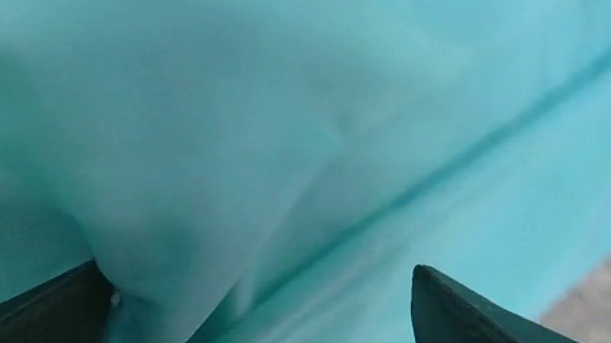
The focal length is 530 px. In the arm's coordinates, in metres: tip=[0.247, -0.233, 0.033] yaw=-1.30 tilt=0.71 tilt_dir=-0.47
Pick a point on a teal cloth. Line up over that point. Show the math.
Teal cloth: at (266, 99)
Where the gripper would land: (235, 254)
Error right in the image ≈ 0.013 m
Error up in the image ≈ 0.045 m
Image right, in the arm's axes = (cos(yaw), sin(yaw)) = (cos(-1.30), sin(-1.30)) = (0.267, -0.964)
Image up, in the arm's axes = (-sin(yaw), cos(yaw)) = (0.964, 0.267)
Move = error right * image right + error up * image up = 0.013 * (0.267, -0.964) + 0.045 * (0.964, 0.267) = (0.047, -0.001) m
Target = tip + move = (0.247, -0.233) + (0.047, -0.001) = (0.294, -0.234) m
Length of the move = sqrt(0.047^2 + (-0.001)^2) = 0.047 m
Lined up to begin with (within 0.02 m)? 0.047 >= 0.02, so no
